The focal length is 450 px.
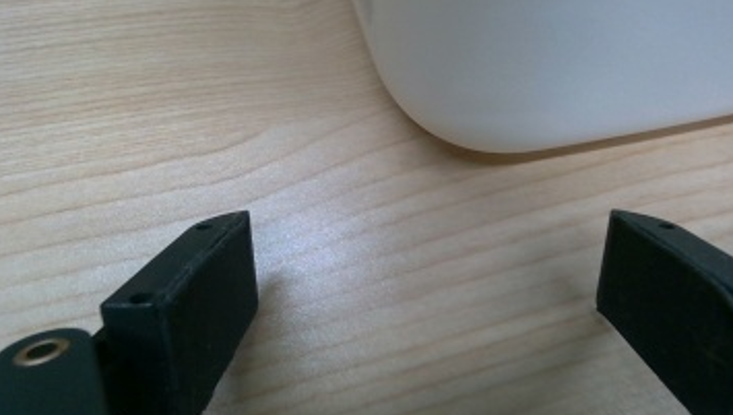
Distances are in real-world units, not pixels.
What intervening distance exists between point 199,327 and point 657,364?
75mm

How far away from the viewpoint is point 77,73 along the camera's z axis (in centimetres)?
13.7

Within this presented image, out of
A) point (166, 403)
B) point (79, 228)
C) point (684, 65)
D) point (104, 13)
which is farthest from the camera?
point (104, 13)

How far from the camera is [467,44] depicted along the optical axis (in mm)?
82

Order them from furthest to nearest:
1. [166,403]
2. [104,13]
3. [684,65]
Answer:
1. [104,13]
2. [684,65]
3. [166,403]

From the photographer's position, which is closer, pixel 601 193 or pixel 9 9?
pixel 601 193

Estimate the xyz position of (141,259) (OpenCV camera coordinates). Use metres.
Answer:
(-0.054, 0.012, 0.109)

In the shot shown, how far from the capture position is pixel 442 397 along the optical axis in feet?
0.307

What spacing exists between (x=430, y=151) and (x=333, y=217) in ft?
0.106

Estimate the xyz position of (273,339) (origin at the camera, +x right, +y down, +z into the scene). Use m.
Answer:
(-0.020, 0.029, 0.100)

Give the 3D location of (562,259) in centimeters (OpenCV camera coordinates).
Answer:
(4.8, 1.3, 10.7)

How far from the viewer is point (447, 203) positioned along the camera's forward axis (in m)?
0.115

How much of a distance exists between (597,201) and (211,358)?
0.098 meters

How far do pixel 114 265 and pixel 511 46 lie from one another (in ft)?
0.329

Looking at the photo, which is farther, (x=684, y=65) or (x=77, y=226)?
(x=77, y=226)

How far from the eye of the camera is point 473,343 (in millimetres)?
98

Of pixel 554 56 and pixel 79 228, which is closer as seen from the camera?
pixel 554 56

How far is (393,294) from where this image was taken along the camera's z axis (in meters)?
0.104

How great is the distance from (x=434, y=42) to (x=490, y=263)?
0.172 feet

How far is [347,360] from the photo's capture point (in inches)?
3.84

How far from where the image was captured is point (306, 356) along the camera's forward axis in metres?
0.098

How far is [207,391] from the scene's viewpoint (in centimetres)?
7.2

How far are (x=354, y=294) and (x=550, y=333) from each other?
0.045 metres
